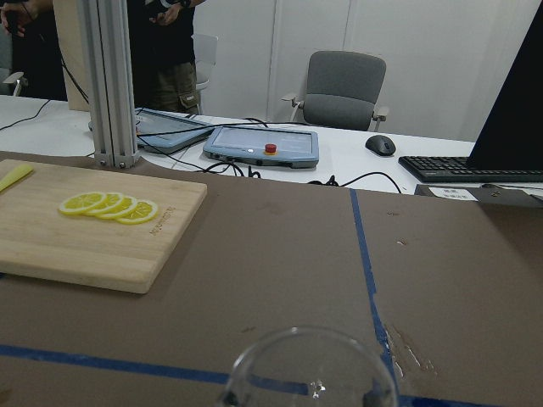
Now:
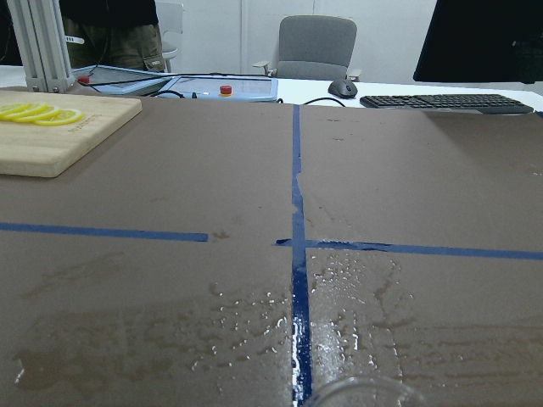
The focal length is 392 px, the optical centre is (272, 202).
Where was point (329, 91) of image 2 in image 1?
[367, 146]
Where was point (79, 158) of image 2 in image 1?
[163, 266]
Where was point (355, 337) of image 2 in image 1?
out of view
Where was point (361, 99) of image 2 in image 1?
[400, 159]
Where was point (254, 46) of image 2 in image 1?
[283, 77]
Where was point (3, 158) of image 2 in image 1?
[98, 273]
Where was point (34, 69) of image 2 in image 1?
[103, 142]
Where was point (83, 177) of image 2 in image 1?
[172, 294]
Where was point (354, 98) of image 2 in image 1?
[392, 156]
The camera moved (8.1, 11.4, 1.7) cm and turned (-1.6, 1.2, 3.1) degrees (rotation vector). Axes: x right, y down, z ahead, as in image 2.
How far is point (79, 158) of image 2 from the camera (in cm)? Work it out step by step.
Match in image 1: (163, 266)
Lens distortion: small
Corrected for the turn = (163, 266) rotated by (1.6, -1.2, -3.1) degrees = (158, 261)
Shift in y = 261 - 158 = 103 px
Pixels from centre = 261 - 202 = 59 px
Depth = (focal length * move down - pixels from centre * move ahead) / shift = (392 * 11.4 - 59 * 1.7) / 103 = (4468.8 - 100.3) / 103 = 4368.5 / 103 = 42.4 cm
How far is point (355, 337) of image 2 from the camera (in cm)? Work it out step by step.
Match in image 1: out of view, so can't triangulate
Depth ≈ 22.8 cm
